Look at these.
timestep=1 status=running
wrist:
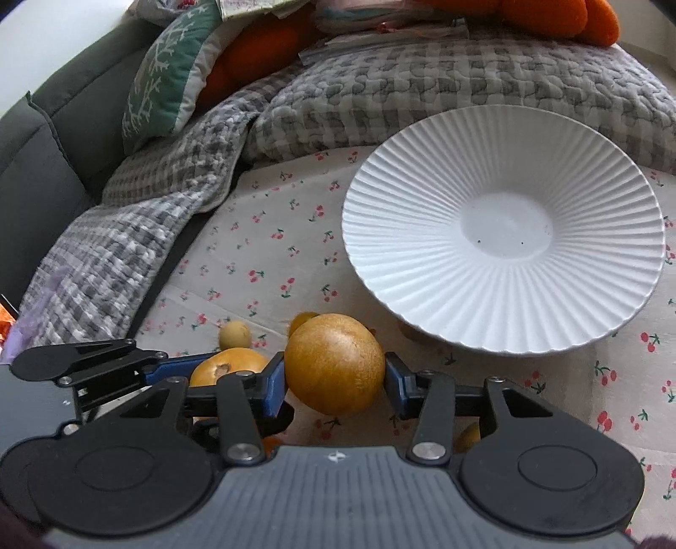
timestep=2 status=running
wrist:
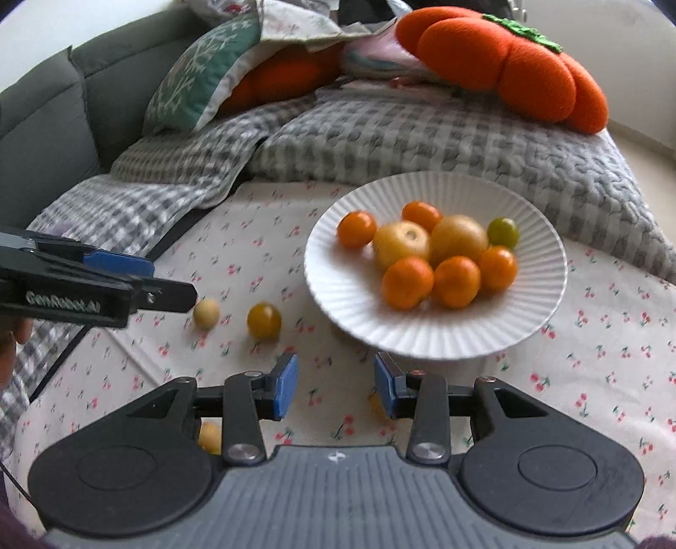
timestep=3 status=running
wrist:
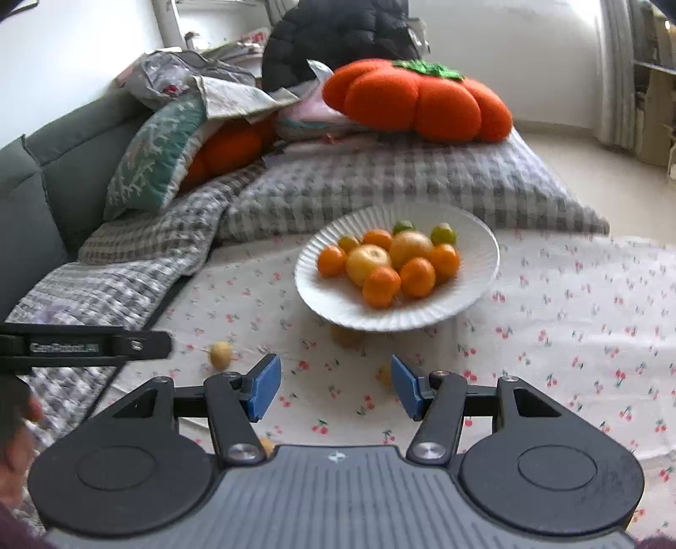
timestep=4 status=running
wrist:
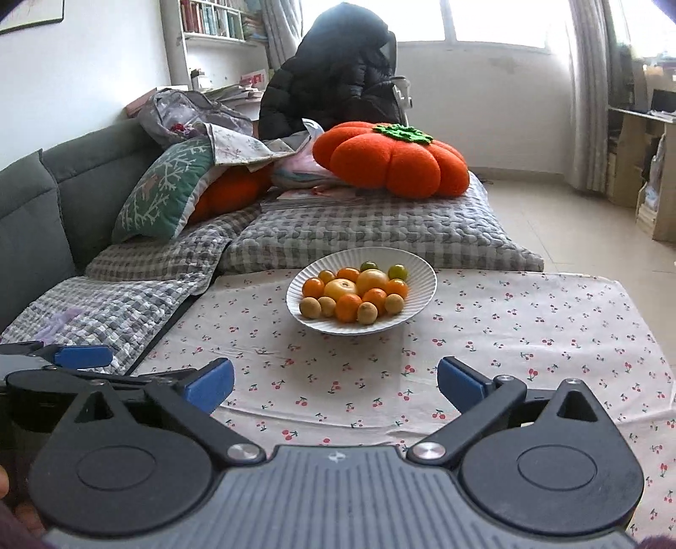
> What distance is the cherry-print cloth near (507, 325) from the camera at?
The depth is 38.2cm.
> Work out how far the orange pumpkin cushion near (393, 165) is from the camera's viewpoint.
Somewhere near 57.6cm.
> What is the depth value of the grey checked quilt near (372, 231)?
Roughly 54.6cm from the viewpoint.
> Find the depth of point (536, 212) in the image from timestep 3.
Approximately 34.4cm.
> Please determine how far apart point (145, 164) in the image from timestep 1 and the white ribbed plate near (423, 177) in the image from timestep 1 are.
52.3cm
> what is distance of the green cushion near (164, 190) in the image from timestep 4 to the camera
Around 62.0cm.
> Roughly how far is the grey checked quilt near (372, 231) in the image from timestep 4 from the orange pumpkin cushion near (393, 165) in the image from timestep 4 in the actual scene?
I'd say 15.3cm.
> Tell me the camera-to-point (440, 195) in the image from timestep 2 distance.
The camera is 29.0cm from point (440, 195) in the image from timestep 2.
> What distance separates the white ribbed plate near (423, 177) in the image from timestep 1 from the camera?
It's roughly 21.5cm from the lens.
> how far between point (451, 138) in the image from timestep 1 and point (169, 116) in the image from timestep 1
Estimated: 39.4cm.
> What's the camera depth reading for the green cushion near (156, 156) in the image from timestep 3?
Maybe 49.4cm.
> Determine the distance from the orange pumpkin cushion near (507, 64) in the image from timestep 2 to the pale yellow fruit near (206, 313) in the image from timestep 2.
It's about 44.6cm.
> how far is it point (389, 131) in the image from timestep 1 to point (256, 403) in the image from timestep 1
Looks like 28.0cm.
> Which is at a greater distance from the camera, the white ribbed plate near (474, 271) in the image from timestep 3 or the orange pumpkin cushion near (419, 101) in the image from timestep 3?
I'd go with the orange pumpkin cushion.
